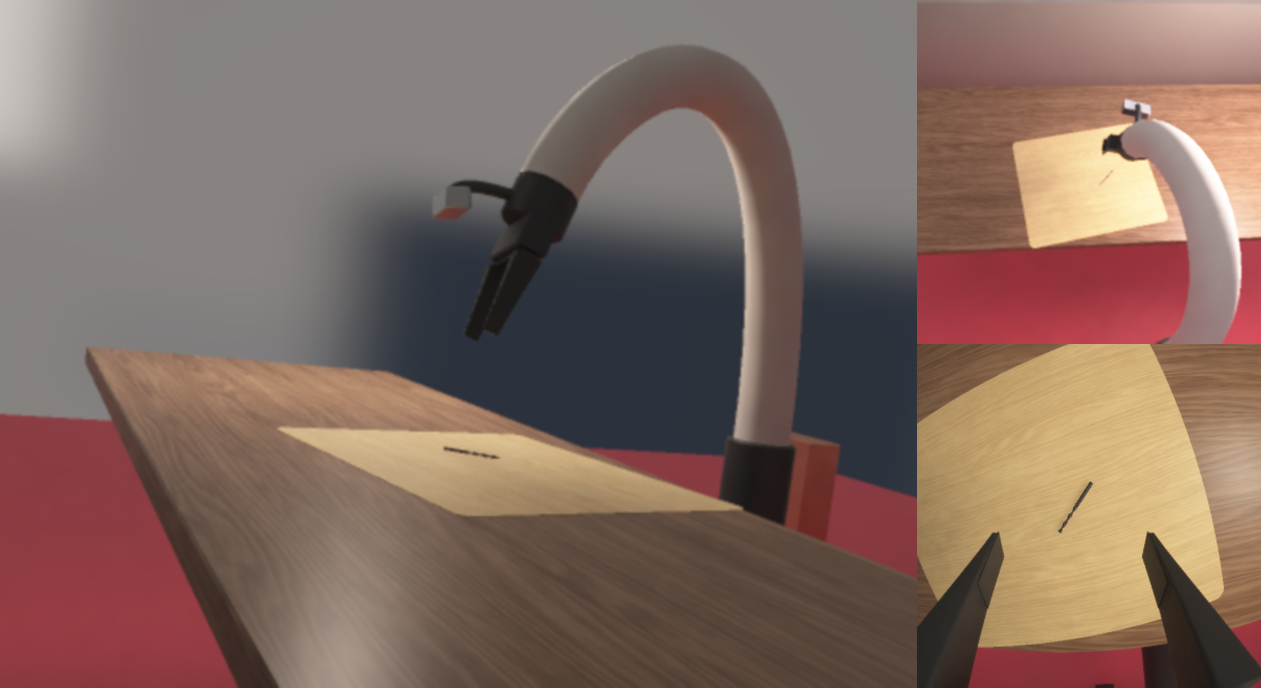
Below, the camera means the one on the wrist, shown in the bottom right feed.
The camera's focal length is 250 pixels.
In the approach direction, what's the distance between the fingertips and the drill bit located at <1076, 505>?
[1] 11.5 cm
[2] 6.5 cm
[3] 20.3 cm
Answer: [1]
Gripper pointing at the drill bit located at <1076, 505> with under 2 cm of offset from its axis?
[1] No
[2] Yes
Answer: [1]
